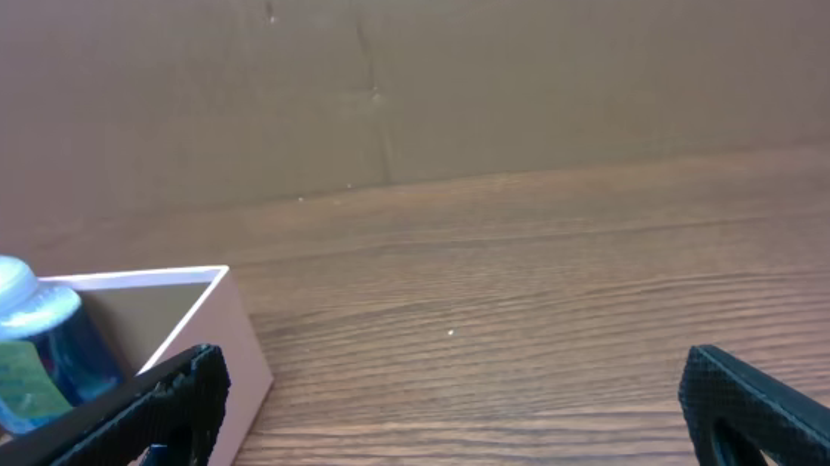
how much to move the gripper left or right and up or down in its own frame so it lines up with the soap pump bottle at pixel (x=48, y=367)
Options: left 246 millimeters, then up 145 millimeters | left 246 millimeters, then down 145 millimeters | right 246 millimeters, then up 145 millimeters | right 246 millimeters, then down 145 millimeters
left 246 millimeters, then down 145 millimeters
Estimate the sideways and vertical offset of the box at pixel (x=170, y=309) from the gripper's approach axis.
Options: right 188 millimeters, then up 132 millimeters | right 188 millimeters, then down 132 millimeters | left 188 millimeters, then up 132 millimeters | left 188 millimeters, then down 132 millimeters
left 188 millimeters, then down 132 millimeters
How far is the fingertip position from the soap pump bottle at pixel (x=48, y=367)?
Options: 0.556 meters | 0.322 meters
0.322 meters
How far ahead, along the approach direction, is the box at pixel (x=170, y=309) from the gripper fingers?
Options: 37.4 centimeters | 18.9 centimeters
18.9 centimeters
